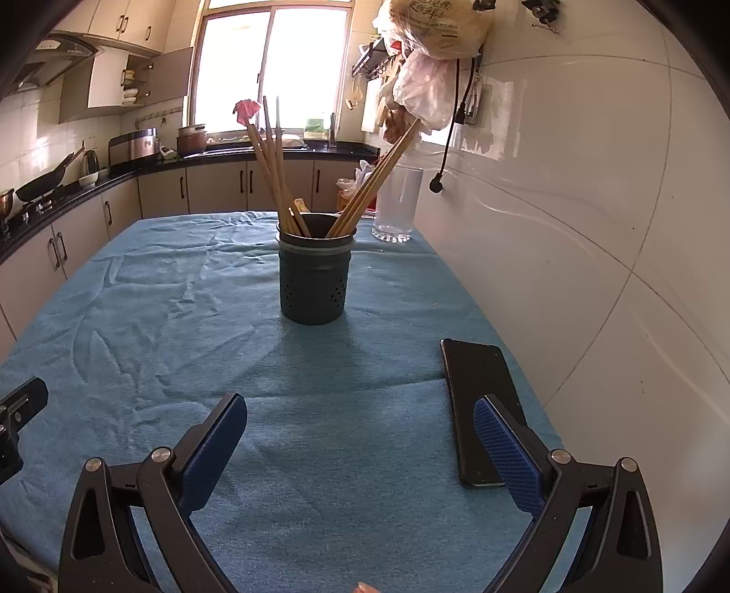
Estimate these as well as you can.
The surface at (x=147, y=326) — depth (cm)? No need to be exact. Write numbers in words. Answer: twenty-five centimetres
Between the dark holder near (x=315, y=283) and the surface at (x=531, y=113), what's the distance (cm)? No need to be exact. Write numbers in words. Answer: forty-eight centimetres
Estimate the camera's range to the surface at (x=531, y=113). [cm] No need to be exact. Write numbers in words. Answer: thirty-three centimetres
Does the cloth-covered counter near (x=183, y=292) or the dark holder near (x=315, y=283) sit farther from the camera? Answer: the cloth-covered counter
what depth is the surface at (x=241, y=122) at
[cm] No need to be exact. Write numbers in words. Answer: one hundred thirty-five centimetres
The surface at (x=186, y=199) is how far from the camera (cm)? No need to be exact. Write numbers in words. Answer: one hundred twenty-seven centimetres
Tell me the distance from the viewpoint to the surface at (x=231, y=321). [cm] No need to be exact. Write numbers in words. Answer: twenty-eight centimetres
